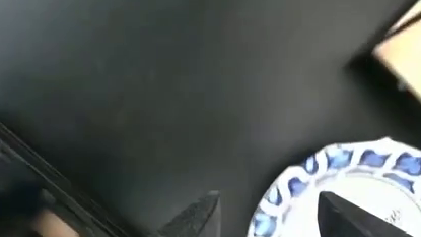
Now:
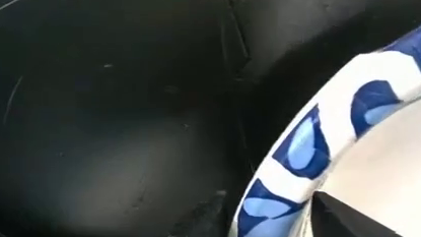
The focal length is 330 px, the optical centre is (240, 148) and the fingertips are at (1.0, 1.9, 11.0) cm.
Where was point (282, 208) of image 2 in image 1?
[266, 218]
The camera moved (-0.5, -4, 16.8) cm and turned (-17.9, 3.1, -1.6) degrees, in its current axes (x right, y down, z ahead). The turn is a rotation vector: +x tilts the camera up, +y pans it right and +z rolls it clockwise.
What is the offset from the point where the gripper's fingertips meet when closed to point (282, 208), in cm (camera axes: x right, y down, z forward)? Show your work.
In image 1: (266, 218)
Lens distortion: small
Without the rotation = (266, 218) rotated by (17.9, -3.1, 1.6) degrees = (247, 114)
Disparity in y = 114 - 208 = -94 px
Pixels from centre = 114 - 148 = -34 px
Depth = (focal length * move down - pixels from centre * move ahead) / disparity = (330 * (-4) - (-34) * 16.8) / (-94) = (-1320 - (-571.2)) / (-94) = -748.8 / (-94) = 8.0 cm
Right of the camera = (x - centre x) * depth / focal length = (282 - 240) * 8.0 / 330 = 1.0 cm
Down from the camera = (y - centre y) * depth / focal length = (208 - 148) * 8.0 / 330 = 1.5 cm
From the fingertips = (right, down, depth) - fingertips = (1.0, 1.5, 8.0) - (1.0, 1.9, 11.0) = (0.0, -0.4, -3.0) cm
Would closing now pinch that exact spot? maybe
